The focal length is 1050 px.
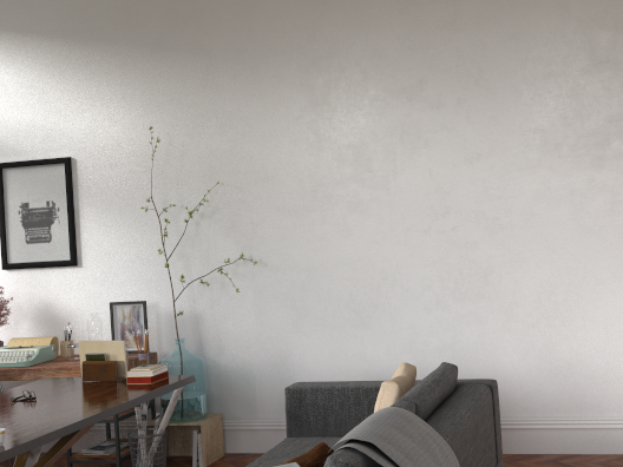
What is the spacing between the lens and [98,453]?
7094 mm

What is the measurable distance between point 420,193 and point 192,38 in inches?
79.2

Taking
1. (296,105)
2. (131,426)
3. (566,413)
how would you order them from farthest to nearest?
(131,426) → (296,105) → (566,413)

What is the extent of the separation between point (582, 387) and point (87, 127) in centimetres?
398

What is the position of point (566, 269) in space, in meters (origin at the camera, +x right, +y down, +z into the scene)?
(1.66, 0.23, 6.76)

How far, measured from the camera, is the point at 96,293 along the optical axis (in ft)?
25.7

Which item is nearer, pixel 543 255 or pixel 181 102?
pixel 543 255

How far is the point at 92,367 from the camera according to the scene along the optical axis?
20.4 ft

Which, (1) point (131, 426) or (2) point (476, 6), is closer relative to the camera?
(2) point (476, 6)

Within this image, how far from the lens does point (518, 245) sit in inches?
270

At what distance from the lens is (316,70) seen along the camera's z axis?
723 centimetres

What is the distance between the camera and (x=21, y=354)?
23.9 ft

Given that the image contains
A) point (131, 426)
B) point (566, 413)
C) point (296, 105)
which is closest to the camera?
point (566, 413)

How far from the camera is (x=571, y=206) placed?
22.1ft

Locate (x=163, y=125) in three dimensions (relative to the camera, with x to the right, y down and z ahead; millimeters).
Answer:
(-1075, -786, 7607)

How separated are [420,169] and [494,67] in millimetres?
834

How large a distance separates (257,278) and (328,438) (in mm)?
1757

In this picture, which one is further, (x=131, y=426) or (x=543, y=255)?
(x=131, y=426)

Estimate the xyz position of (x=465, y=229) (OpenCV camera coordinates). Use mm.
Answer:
(1027, -28, 6955)

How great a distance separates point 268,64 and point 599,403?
3206 mm

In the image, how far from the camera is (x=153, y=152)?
24.4 ft

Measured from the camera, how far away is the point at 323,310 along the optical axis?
728 centimetres

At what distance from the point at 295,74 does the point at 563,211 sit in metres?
2.07
